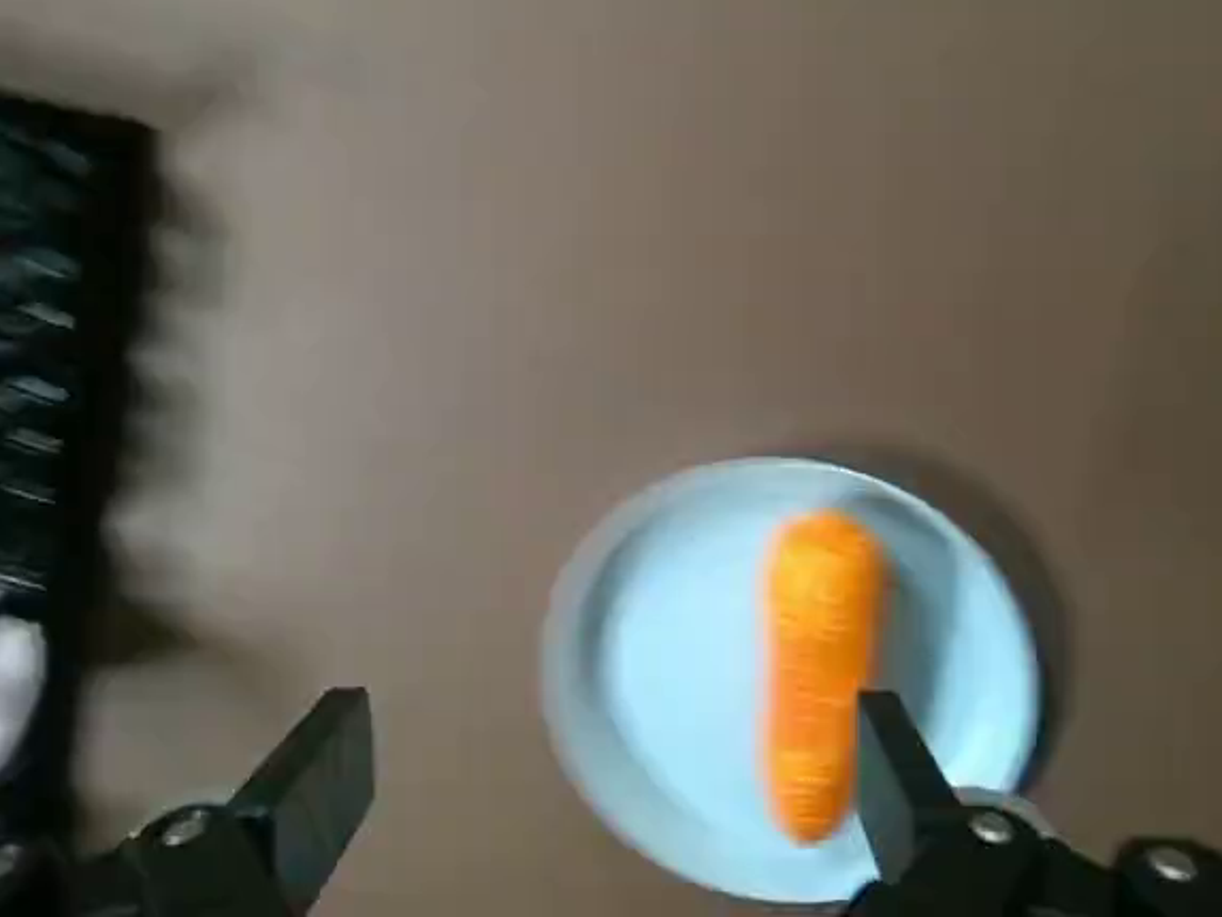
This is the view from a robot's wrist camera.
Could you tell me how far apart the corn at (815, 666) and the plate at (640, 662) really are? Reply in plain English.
roughly 0.083 meters

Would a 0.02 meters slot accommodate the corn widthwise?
nope

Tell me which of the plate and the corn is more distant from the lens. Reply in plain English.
The plate is further.

